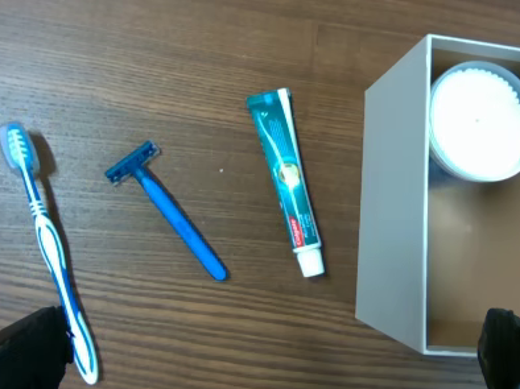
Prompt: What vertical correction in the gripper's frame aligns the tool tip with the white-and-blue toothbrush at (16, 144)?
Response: down: 0.033 m

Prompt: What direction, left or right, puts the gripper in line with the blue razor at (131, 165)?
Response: left

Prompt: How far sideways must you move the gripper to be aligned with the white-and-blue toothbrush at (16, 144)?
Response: left: 0.173 m

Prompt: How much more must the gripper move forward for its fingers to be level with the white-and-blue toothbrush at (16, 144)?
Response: approximately 0.194 m

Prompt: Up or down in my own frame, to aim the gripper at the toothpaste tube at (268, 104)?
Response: down

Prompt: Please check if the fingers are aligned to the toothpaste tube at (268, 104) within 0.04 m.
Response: yes

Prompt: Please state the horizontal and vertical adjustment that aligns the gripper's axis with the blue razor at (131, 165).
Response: left: 0.103 m, then down: 0.054 m

